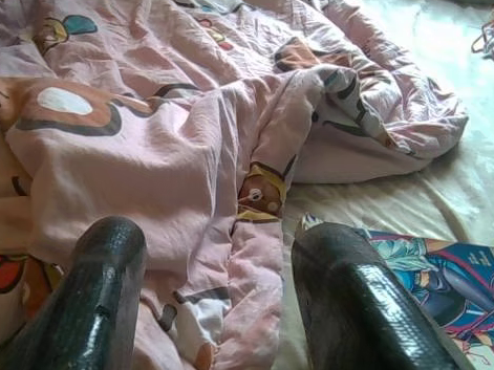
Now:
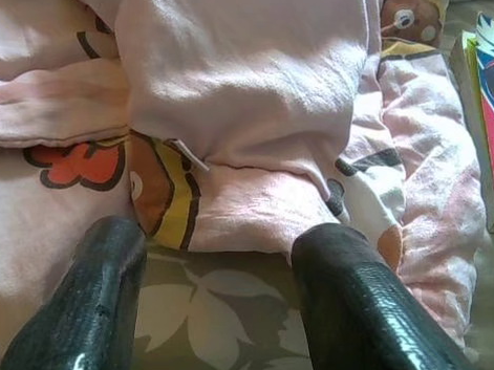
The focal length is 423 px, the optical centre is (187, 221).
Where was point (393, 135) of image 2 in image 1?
[230, 277]
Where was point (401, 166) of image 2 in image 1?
[229, 300]
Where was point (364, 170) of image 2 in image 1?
[197, 300]
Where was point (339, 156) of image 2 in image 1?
[177, 289]
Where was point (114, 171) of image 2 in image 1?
[13, 280]
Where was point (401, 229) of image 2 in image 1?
[215, 346]
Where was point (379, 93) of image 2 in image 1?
[229, 245]
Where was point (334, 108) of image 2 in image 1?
[171, 256]
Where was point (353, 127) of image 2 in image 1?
[201, 268]
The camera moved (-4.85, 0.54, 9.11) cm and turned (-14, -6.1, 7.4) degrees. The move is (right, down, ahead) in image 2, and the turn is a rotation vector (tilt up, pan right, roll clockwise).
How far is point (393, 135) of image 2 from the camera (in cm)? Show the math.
In image 1: (230, 277)
Lens distortion: small
With the camera's turn undone = (230, 277) rotated by (14, 6.1, -7.4) degrees = (276, 164)
Shift in x = 276 - 393 = -117 px
Pixels from centre = 276 - 187 = 89 px
Depth = (focal length * move right - pixels from centre * move ahead) / shift = (423 * (-4.85) - 89 * 9.11) / (-117) = (-2051.55 - 810.79) / (-117) = -2862.34 / (-117) = 24.5 cm
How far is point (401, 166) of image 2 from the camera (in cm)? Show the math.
In image 1: (229, 300)
Lens distortion: small
With the camera's turn undone = (229, 300) rotated by (14, 6.1, -7.4) degrees = (278, 187)
Shift in x = 278 - 401 = -123 px
Pixels from centre = 278 - 187 = 91 px
Depth = (focal length * move right - pixels from centre * move ahead) / shift = (423 * (-4.85) - 91 * 9.11) / (-123) = (-2051.55 - 829.01) / (-123) = -2880.56 / (-123) = 23.4 cm
